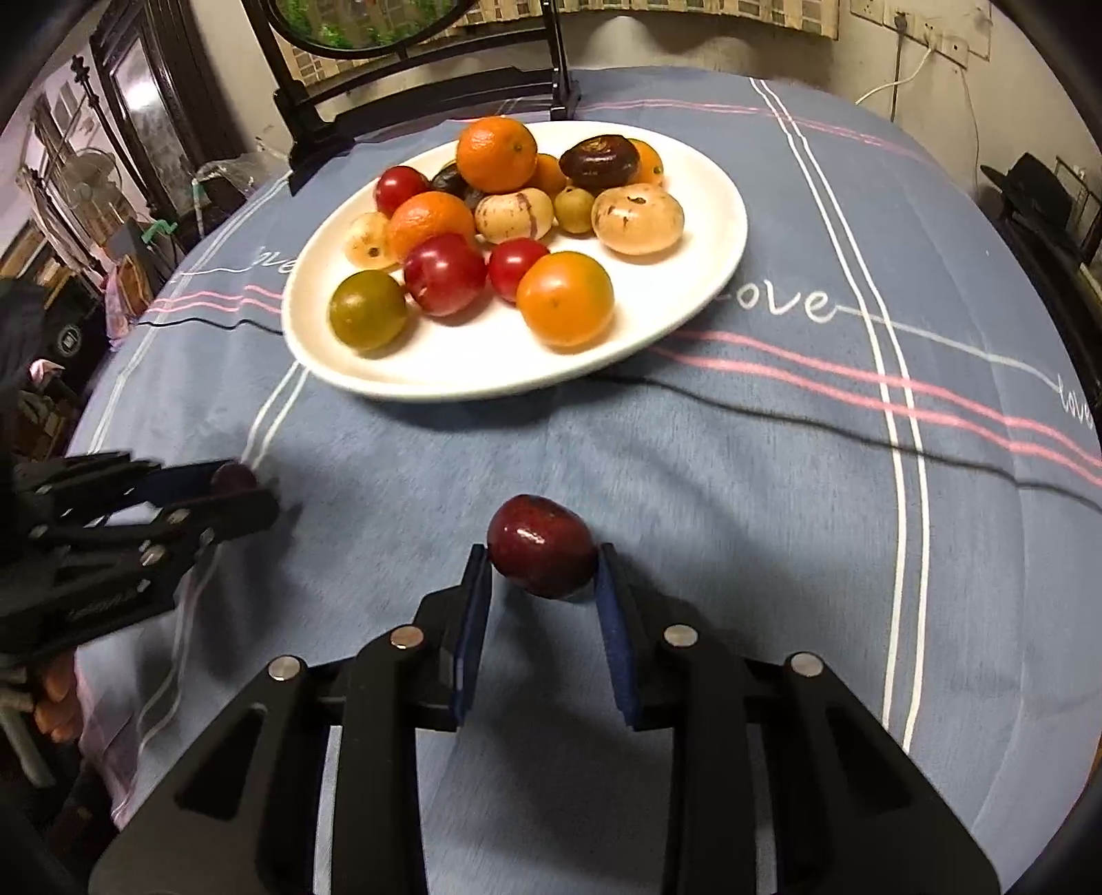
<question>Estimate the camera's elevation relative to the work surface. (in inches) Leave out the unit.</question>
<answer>5.3</answer>
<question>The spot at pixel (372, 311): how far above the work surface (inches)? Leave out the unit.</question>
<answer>1.3</answer>
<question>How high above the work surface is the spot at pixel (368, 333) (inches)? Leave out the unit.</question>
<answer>1.0</answer>
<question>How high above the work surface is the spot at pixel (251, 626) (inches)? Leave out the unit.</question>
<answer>0.0</answer>
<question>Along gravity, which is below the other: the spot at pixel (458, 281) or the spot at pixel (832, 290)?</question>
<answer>spot at pixel (832, 290)</answer>
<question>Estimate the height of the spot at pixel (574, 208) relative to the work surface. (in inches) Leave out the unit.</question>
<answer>1.0</answer>
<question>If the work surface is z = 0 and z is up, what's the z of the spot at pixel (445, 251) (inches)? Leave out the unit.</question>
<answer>1.6</answer>
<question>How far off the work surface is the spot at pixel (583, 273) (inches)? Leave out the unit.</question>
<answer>1.4</answer>
